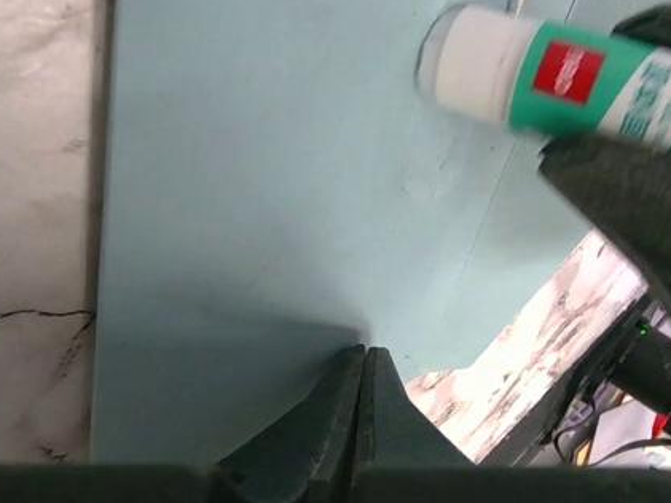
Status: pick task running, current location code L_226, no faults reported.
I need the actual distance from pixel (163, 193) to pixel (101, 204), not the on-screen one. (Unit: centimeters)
Roughly 0.8 cm.

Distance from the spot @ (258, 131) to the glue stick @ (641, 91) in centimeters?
That's roughly 5.6 cm.

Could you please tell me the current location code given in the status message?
The current location code is L_226.

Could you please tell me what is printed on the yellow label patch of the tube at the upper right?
The patch on the tube is actually red rather than yellow, and it has the white lettering "deli" on it.

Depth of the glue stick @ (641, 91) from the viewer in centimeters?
It's roughly 8.9 cm from the lens.

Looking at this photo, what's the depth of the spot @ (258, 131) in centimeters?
It's 8.9 cm away.

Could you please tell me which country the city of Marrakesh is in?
Morocco

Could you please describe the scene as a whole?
A close-up view shows a pale blue, flat sheet-like surface lying on a marble-patterned tabletop with dark veins. Dark gripper parts appear along the bottom and at the right, near a white and green tube in the upper right corner. Some cables and other clutter can be seen in the lower right background.

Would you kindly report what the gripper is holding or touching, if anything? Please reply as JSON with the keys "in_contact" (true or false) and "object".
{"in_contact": true, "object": "glue stick"}

